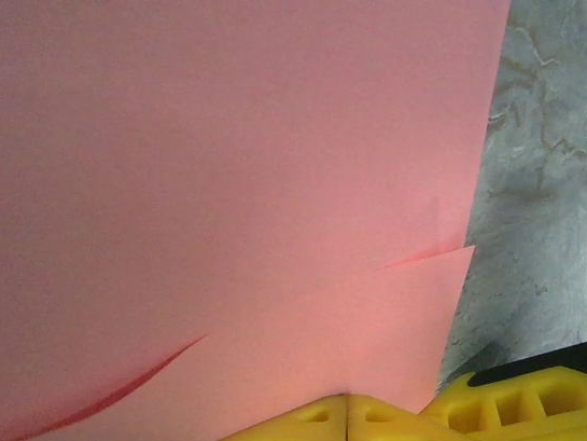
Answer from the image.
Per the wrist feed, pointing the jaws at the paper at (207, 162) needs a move up.
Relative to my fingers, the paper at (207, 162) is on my left.
